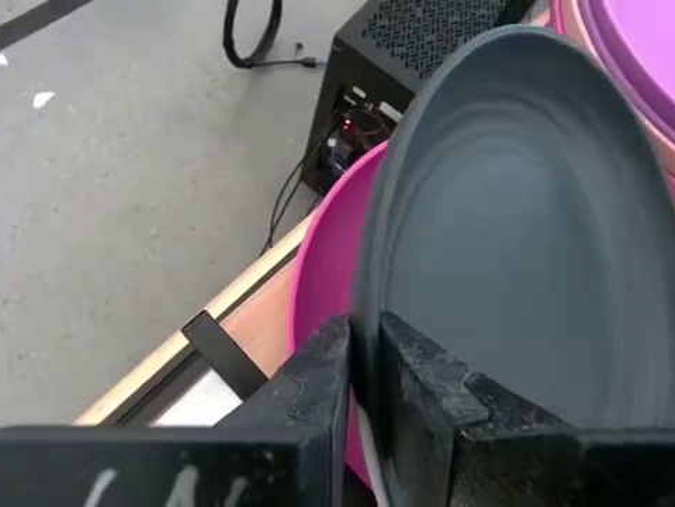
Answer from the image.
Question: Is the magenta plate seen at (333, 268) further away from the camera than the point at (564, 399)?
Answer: Yes

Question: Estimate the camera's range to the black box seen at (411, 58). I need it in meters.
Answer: About 0.872 meters

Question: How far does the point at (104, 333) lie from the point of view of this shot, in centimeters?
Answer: About 107.5 centimeters

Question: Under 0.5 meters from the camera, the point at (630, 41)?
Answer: Yes

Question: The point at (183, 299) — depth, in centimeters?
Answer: About 113.4 centimeters

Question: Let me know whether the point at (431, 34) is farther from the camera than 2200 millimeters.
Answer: No

